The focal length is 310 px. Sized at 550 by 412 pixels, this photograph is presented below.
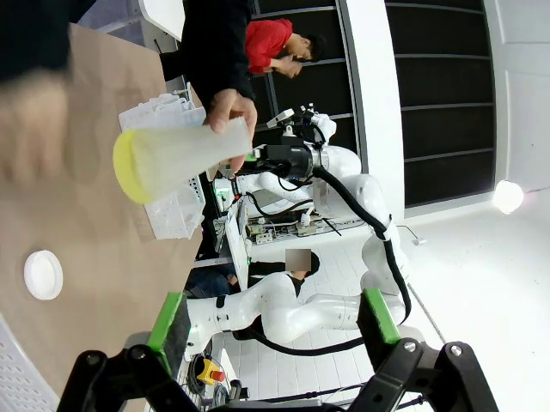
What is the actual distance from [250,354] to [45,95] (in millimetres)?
3232

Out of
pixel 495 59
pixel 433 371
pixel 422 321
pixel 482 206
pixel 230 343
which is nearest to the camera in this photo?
pixel 433 371

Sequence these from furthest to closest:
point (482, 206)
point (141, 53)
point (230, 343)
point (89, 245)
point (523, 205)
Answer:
1. point (482, 206)
2. point (523, 205)
3. point (230, 343)
4. point (141, 53)
5. point (89, 245)

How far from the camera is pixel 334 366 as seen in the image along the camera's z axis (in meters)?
2.725

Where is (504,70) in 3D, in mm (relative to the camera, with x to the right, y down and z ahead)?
(3584, -2195, 3494)

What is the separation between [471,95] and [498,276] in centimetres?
283.2

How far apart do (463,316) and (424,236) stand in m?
1.693

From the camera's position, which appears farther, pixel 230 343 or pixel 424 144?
pixel 424 144

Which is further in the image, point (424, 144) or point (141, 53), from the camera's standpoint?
point (424, 144)

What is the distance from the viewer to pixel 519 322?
239.4 centimetres

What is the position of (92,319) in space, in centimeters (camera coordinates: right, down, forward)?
(-23.6, 14.0, 33.8)

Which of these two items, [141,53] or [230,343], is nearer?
[141,53]

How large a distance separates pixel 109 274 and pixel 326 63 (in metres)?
4.542

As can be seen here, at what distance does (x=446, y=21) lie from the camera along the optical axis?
351.5 cm

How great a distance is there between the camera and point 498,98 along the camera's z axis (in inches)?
153.77

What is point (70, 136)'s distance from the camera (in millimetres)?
351

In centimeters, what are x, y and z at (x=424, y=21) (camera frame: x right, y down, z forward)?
(219.3, -278.3, 356.1)

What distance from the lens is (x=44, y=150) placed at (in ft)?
0.958

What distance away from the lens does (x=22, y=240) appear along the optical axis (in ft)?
0.790

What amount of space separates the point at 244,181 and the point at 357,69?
307.7 cm

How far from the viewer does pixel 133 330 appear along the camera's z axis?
0.440 metres

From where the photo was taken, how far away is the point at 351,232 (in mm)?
4986

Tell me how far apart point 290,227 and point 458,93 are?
357.8 centimetres
